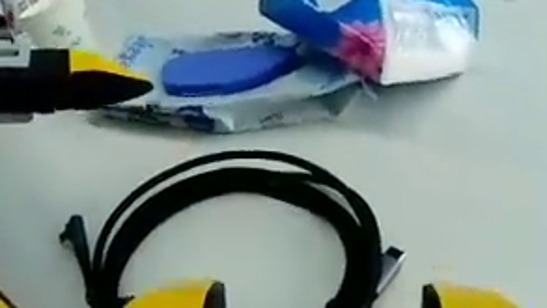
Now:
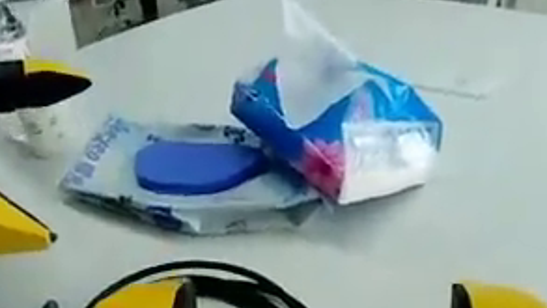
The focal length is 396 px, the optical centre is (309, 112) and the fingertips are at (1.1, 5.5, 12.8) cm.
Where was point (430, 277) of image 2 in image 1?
[473, 166]
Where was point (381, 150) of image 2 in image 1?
[421, 28]
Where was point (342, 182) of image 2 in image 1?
[383, 59]
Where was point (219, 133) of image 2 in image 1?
[247, 39]
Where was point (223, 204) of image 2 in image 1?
[256, 96]
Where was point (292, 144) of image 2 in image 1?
[326, 31]
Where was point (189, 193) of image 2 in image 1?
[220, 93]
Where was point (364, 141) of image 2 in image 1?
[404, 16]
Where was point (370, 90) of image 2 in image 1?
out of view
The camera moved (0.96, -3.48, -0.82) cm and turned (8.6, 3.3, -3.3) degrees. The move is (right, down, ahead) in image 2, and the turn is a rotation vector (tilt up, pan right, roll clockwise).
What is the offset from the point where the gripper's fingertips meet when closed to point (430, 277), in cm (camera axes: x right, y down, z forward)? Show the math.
In image 1: (473, 166)
Lens distortion: too large to triangulate
Estimated depth: about 20.9 cm
Right of the camera: about 7.0 cm
Down from the camera: about 9.6 cm
Offset = (right, down, depth) - fingertips = (7.0, 9.6, 20.9) - (1.1, 5.5, 12.8) = (5.9, 4.1, 8.1) cm
If I closed now, would that point be between the fingertips? no
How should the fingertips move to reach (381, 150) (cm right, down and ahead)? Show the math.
In image 1: (421, 28)
Lens distortion: small
With the camera's turn undone = (421, 28) rotated by (-8.6, -3.3, 3.3) degrees = (398, 95)
Shift in y = 95 - 150 = -55 px
Pixels from centre = 95 - 112 = -17 px
Depth = (focal length * move down - pixels from centre * move ahead) / shift = (396 * (-3.48) - (-17) * (-0.82)) / (-55) = (-1378.08 - 13.94) / (-55) = -1392.02 / (-55) = 25.3 cm
Right of the camera = (x - centre x) * depth / focal length = (381 - 309) * 25.3 / 396 = 4.6 cm
Down from the camera = (y - centre y) * depth / focal length = (150 - 112) * 25.3 / 396 = 2.4 cm
Offset = (right, down, depth) - fingertips = (4.6, 2.4, 25.3) - (1.1, 5.5, 12.8) = (3.5, -3.1, 12.5) cm
If I closed now, would that point be between the fingertips? no
